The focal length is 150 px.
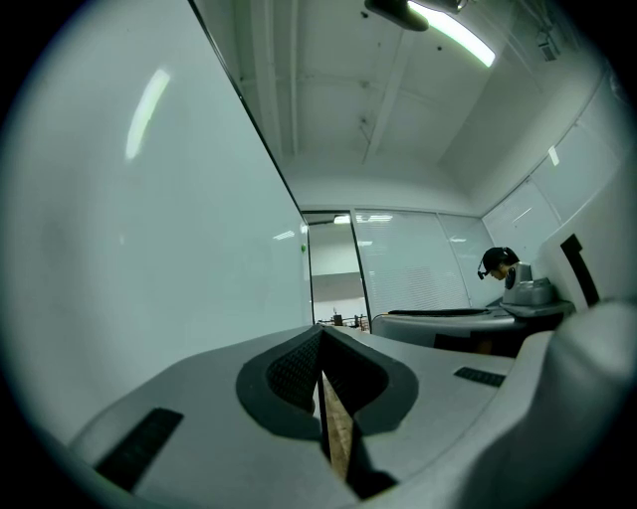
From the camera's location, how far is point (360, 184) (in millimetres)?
1810

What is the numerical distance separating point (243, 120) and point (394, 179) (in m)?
2.246

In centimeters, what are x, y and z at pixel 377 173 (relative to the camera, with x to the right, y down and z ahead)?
(82.0, -114.1, 193.6)

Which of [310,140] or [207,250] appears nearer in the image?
[207,250]

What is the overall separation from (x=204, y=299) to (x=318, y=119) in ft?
7.963

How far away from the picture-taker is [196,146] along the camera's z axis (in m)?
0.130

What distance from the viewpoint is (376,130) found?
1.645 m

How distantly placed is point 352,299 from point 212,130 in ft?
11.474

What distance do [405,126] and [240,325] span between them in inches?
116.32

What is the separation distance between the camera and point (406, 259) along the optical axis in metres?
1.443

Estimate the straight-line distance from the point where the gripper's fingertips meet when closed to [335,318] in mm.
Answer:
3251

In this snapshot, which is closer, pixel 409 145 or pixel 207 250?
pixel 207 250

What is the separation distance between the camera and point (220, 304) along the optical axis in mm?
156

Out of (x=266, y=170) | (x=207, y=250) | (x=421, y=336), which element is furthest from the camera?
(x=266, y=170)

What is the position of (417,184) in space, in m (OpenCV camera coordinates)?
(1.490, -1.053, 1.962)

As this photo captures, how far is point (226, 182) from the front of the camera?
0.190 meters

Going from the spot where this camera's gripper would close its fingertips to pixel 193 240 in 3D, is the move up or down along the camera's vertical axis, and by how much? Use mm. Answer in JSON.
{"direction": "up", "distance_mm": 67}

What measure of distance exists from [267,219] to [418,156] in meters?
3.196

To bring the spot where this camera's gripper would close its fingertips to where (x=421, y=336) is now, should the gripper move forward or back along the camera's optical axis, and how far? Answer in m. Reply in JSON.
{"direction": "back", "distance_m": 0.036}

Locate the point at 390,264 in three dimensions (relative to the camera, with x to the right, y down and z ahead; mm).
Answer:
(695, 122, 1408)

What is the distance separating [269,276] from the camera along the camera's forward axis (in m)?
0.288

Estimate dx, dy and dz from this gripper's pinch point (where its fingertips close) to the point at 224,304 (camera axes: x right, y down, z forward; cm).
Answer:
(-12.7, 1.1, 5.2)

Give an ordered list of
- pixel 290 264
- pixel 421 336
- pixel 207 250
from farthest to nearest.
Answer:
pixel 290 264
pixel 207 250
pixel 421 336

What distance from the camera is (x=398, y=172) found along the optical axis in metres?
2.006

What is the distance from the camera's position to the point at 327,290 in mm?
3332

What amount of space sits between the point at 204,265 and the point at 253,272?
3.83 inches
